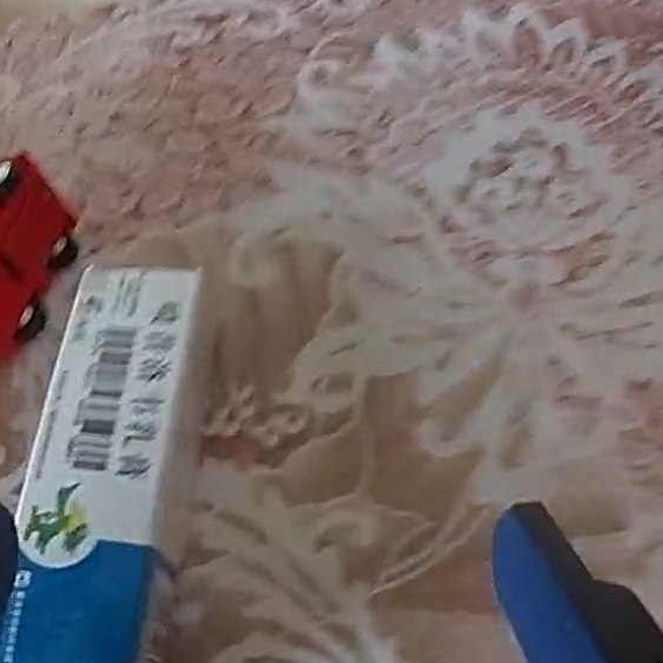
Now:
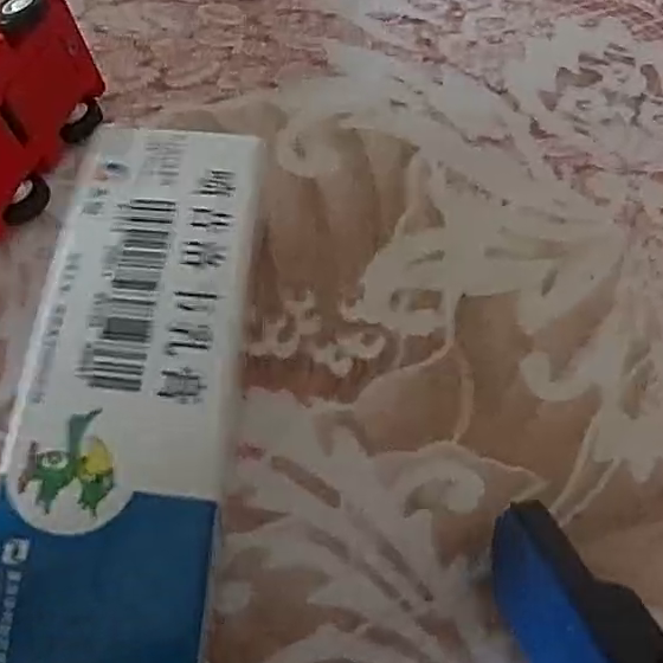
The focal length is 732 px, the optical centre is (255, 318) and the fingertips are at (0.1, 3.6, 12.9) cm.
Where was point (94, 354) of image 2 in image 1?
[76, 445]
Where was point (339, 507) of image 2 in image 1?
[267, 545]
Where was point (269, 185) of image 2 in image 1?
[213, 303]
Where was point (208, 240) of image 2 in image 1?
[158, 358]
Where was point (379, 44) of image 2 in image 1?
[315, 159]
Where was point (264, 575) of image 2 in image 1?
[211, 596]
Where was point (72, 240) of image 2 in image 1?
[63, 360]
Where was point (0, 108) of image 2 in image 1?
out of view
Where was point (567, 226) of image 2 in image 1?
[463, 310]
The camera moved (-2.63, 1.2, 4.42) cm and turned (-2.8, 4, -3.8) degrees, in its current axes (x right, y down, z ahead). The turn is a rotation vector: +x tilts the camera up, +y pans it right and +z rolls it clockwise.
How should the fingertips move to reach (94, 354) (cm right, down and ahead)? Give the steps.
In image 1: (76, 445)
Lens distortion: too large to triangulate
Depth ≈ 11.0 cm
Right of the camera = (x - centre x) · depth / focal length = (94 - 255) · 11.0 / 732 = -2.4 cm
Down from the camera = (y - centre y) · depth / focal length = (354 - 318) · 11.0 / 732 = 0.5 cm
Offset = (right, down, depth) - fingertips = (-2.4, 0.5, 11.0) - (0.1, 3.6, 12.9) = (-2.5, -3.1, -1.9) cm
Is that point where the fingertips would close? no
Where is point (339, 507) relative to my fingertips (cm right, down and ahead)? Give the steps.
In image 1: (267, 545)
Lens distortion: small
With the camera's turn undone = (267, 545) rotated by (2.8, -4, 3.8) degrees = (202, 505)
Parallax in x = 202 - 339 = -137 px
Pixels from centre = 202 - 255 = -53 px
Depth = (focal length · move right - pixels from centre · move ahead) / parallax = (732 · (-2.63) - (-53) · 4.42) / (-137) = (-1925.16 - (-234.26)) / (-137) = -1690.9 / (-137) = 12.3 cm
Right of the camera = (x - centre x) · depth / focal length = (339 - 255) · 12.3 / 732 = 1.4 cm
Down from the camera = (y - centre y) · depth / focal length = (507 - 318) · 12.3 / 732 = 3.2 cm
Offset = (right, down, depth) - fingertips = (1.4, 3.2, 12.3) - (0.1, 3.6, 12.9) = (1.3, -0.4, -0.6) cm
Is that point where the fingertips would close? yes
